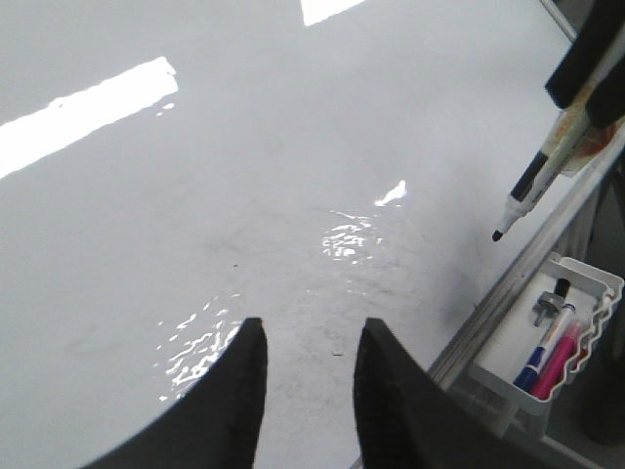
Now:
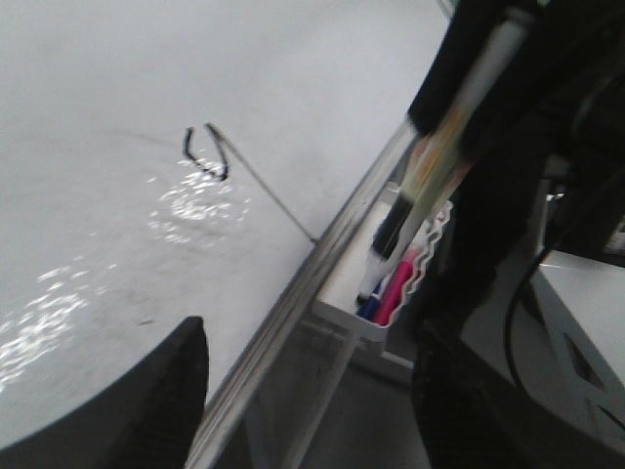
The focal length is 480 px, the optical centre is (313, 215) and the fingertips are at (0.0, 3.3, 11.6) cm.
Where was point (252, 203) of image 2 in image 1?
[417, 269]
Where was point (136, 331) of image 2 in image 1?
[331, 360]
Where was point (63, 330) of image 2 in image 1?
[284, 350]
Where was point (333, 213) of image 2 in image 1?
[491, 282]
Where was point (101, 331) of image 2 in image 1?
[308, 355]
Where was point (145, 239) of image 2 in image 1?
[337, 291]
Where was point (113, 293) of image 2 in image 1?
[316, 329]
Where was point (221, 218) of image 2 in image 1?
[393, 279]
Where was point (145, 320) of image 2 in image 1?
[337, 353]
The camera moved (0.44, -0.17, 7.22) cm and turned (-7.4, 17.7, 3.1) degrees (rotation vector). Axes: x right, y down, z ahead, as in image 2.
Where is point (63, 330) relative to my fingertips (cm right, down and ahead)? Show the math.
In image 1: (284, 350)
Lens distortion: small
Corrected for the turn = (284, 350) rotated by (7.4, -17.7, -3.1) degrees = (136, 297)
Disparity in x = 136 − 63 = 73 px
Pixels from centre = 136 − 313 = -177 px
Depth = (focal length × move right − pixels from centre × move ahead) / disparity = (480 × 0.44 − (-177) × 7.22) / 73 = (211.2 − (-1277.94)) / 73 = 1489.14 / 73 = 20.4 cm
Right of the camera ≈ -10.5 cm
Down from the camera ≈ 4.8 cm
From the fingertips = (right, down, depth) − fingertips = (-10.5, 4.8, 20.4) − (0.0, 3.3, 11.6) = (-10.5, 1.5, 8.8) cm
Between the fingers? no
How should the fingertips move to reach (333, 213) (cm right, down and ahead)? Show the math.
In image 1: (491, 282)
Lens distortion: small
Corrected for the turn = (491, 282) rotated by (7.4, -17.7, -3.1) degrees = (336, 212)
Disparity in x = 336 − 333 = 3 px, too small to triangulate
Depth ≈ 35.9 cm
Right of the camera = (x − centre x) × depth / focal length = (333 − 313) × 35.9 / 480 = 1.5 cm
Down from the camera = (y − centre y) × depth / focal length = (213 − 215) × 35.9 / 480 = -0.1 cm
From the fingertips = (right, down, depth) − fingertips = (1.5, -0.1, 35.9) − (0.0, 3.3, 11.6) = (1.5, -3.4, 24.3) cm
Between the fingers? no
